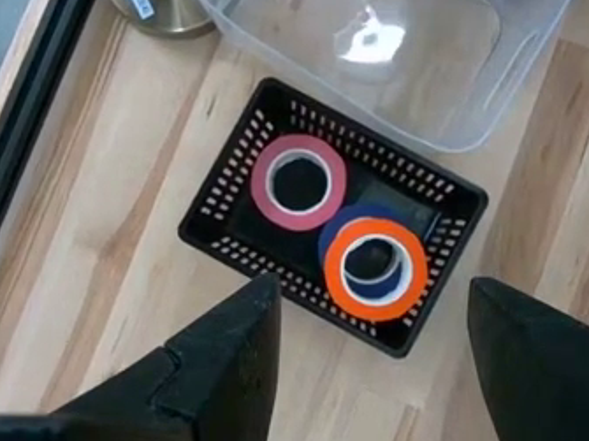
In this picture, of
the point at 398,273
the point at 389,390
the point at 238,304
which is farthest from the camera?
the point at 389,390

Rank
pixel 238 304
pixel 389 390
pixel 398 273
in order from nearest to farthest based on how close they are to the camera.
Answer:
1. pixel 238 304
2. pixel 398 273
3. pixel 389 390

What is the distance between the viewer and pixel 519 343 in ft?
0.272

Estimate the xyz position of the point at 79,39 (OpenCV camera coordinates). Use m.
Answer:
(-0.152, -0.129, 0.410)

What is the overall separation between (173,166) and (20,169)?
0.106 meters

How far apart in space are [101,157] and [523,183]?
294mm

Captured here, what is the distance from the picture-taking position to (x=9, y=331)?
1.313 feet

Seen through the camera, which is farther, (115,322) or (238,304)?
(115,322)

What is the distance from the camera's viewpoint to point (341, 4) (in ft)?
1.316

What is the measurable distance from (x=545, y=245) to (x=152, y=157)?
0.279 meters

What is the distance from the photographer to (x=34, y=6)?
1.332 feet

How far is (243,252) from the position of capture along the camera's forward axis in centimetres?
37.1

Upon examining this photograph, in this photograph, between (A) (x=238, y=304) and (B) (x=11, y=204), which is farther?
(B) (x=11, y=204)

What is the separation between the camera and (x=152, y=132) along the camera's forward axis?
0.403 metres

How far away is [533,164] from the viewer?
38.5 cm

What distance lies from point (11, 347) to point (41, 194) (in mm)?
107

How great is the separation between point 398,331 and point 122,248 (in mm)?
196

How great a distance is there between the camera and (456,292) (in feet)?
1.257

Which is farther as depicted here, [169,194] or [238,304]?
[169,194]

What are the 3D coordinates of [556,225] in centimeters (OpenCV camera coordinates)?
(18.1, 0.4, 38.1)

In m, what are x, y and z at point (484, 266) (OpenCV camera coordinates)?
(0.130, 0.031, 0.383)

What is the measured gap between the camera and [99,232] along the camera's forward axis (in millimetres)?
401

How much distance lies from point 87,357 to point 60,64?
0.204 meters
